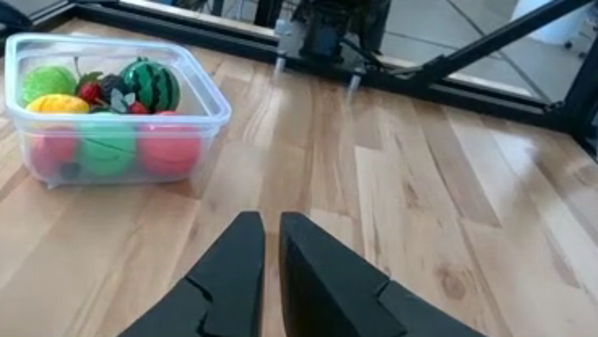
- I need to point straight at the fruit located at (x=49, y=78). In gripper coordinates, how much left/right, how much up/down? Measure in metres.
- The in-plane displacement from the gripper axis to the fruit located at (x=49, y=78) amounts to 0.169 metres left and 0.044 metres down.
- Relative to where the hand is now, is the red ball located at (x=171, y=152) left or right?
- Left, that's it.
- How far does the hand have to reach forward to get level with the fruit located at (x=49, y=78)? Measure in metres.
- Around 0.352 metres to go.
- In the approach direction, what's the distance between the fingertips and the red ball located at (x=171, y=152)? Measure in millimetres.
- About 284 millimetres along the axis.
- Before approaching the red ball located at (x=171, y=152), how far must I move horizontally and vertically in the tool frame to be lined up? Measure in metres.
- The gripper should go 0.057 metres left and 0.086 metres down.
